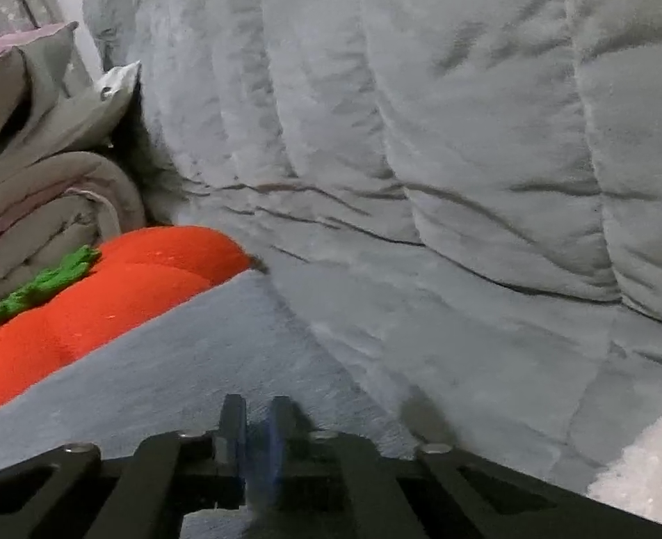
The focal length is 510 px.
Prompt: If I drew a straight line from the spot at (409,140) to the spot at (389,301), how long would it be in centimeters? Round it. Number only.
Response: 11

Prompt: What's the range from the camera to the spot at (389,301) in centimeters? Round it. Number only.
Response: 33

Prompt: The large grey quilted duvet seen at (496,83) and the spot at (324,199): which is further from the camera?
Response: spot at (324,199)

Prompt: Would you say the spot at (409,140) is behind the spot at (266,202), depth-wise, from the camera's view? Answer yes or no.
Response: no

Prompt: what is distance of the spot at (457,145) to the camera
Answer in centimeters. Round it. Number only.
Response: 25

Prompt: Which is the more distant of the spot at (434,21) and the spot at (296,35)?
Response: spot at (296,35)

